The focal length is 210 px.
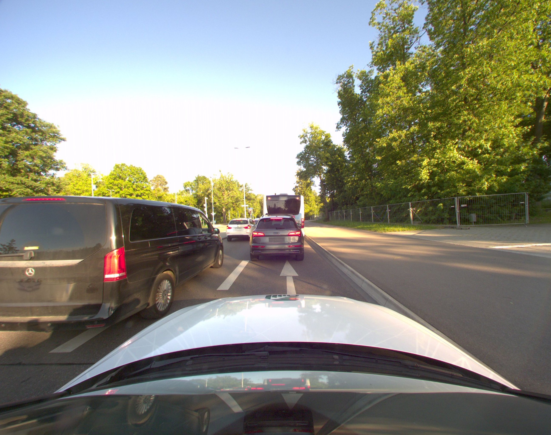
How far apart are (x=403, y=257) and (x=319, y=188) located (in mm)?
45088

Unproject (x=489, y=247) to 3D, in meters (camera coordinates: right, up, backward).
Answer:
(6.88, -1.01, -6.75)

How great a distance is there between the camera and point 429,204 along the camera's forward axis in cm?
1659

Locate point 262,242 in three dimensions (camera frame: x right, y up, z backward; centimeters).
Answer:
(-54, -86, -671)

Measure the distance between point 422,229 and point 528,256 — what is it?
9209 millimetres

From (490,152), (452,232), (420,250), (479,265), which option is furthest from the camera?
(490,152)

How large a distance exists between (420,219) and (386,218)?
5.51m

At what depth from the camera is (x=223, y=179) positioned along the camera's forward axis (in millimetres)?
65018

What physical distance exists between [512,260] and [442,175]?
13.4m

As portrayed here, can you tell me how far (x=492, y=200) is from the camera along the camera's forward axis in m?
13.0

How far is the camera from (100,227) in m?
2.33

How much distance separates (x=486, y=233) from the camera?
10108 mm

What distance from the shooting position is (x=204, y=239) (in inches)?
203

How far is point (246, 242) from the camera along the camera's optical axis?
41.7 ft

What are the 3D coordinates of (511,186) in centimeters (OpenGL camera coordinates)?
(1425, 183, -1264)

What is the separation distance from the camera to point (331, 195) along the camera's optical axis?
45.9m

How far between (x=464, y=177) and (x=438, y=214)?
116 inches

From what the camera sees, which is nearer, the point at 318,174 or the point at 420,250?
the point at 420,250

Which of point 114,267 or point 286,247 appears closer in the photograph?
point 114,267

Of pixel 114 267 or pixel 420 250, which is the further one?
pixel 420 250

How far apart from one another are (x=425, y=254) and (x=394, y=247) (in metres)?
1.50

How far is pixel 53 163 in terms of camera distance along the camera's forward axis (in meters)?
28.7

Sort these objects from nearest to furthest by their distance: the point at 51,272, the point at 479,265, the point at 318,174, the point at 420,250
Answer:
1. the point at 51,272
2. the point at 479,265
3. the point at 420,250
4. the point at 318,174
